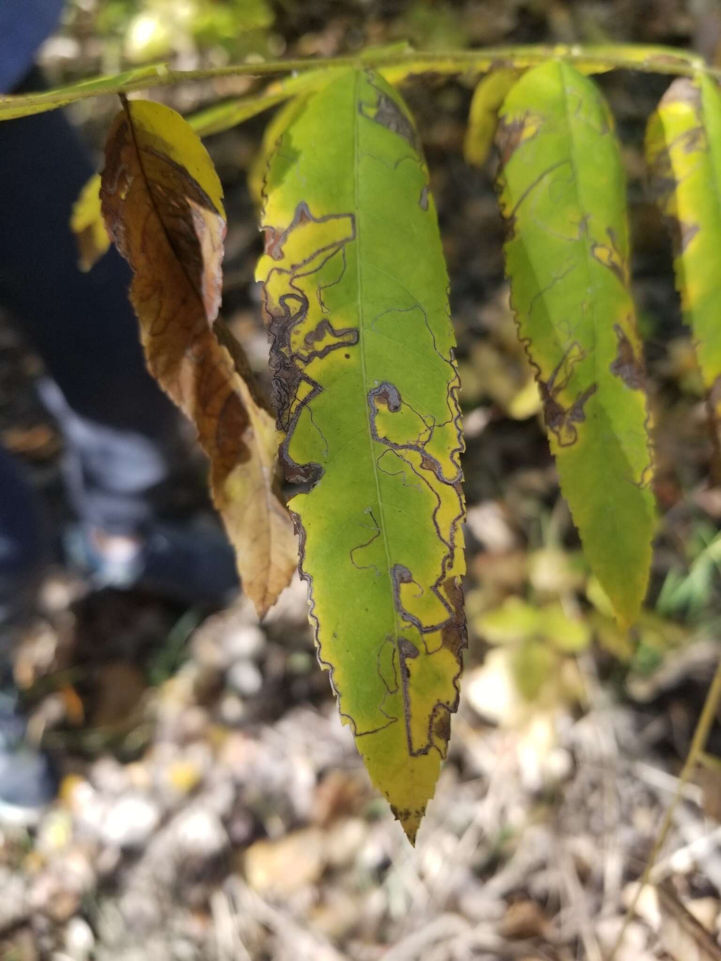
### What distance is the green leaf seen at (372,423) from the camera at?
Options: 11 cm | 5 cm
11 cm

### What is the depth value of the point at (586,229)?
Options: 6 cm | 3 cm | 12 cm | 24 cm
12 cm

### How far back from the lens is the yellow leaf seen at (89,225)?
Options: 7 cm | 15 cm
15 cm

